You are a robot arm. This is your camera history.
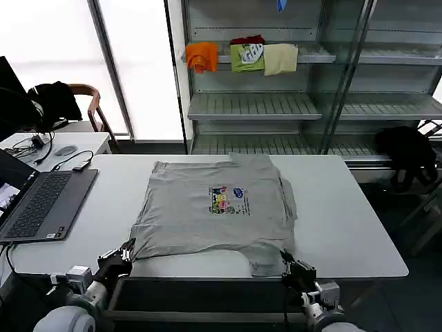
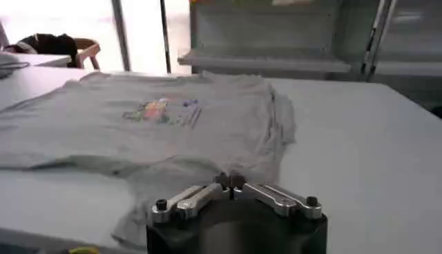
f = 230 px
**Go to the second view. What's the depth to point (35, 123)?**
42.1 centimeters.

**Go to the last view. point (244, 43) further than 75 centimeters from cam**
Yes.

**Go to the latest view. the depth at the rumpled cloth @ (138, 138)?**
37.3 centimeters.

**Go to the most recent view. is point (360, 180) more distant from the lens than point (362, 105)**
No.

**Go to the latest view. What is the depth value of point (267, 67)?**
119.7 centimeters.

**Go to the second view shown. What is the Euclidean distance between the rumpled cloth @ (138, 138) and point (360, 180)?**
32.6 centimeters.

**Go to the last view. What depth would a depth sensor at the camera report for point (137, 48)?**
190.5 centimeters.

